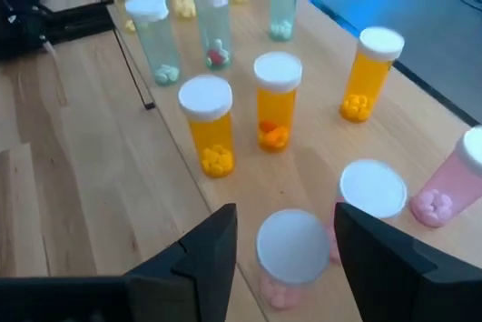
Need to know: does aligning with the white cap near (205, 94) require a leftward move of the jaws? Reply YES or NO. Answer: YES
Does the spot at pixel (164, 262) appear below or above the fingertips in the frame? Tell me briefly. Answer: In the frame, the spot at pixel (164, 262) is below the fingertips.
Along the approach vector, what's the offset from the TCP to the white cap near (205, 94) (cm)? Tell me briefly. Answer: 5.3 centimetres from the fingertips.
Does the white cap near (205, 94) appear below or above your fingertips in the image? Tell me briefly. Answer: The white cap near (205, 94) appears above the fingertips in the image.
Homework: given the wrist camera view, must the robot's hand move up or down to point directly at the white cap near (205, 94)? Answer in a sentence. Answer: Go up.
